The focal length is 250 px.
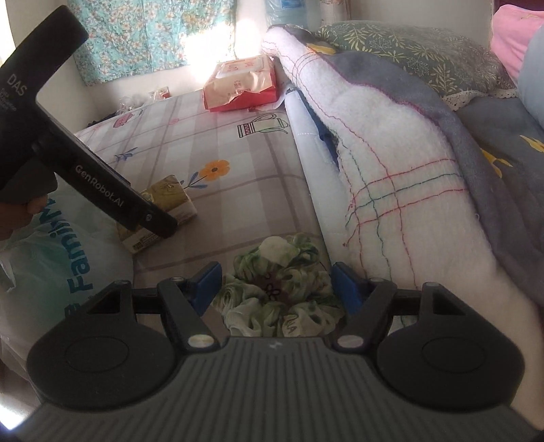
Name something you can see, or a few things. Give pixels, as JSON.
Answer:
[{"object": "floral curtain", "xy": [135, 34]}, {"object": "white plastic bag", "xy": [51, 265]}]

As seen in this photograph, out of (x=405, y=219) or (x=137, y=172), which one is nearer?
(x=405, y=219)

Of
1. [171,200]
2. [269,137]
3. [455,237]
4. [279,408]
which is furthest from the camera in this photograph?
[269,137]

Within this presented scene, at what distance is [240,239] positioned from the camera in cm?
20.6

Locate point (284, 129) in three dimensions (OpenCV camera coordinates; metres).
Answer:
(0.008, -0.107, 0.311)

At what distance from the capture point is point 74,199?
7.23 inches

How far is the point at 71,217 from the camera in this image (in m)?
0.17

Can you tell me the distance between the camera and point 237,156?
28.4 centimetres

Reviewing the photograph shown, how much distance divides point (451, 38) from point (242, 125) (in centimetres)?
46.8

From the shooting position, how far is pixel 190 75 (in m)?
1.50

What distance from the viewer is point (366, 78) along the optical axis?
197mm

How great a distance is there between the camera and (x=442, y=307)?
71 millimetres

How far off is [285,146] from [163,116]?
11.27 inches

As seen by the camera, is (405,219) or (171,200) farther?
(171,200)

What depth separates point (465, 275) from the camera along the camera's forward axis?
0.325 feet

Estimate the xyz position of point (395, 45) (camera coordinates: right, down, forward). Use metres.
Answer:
(0.156, -0.224, 0.257)

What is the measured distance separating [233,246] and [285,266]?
0.284 feet

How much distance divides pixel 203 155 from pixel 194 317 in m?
0.26
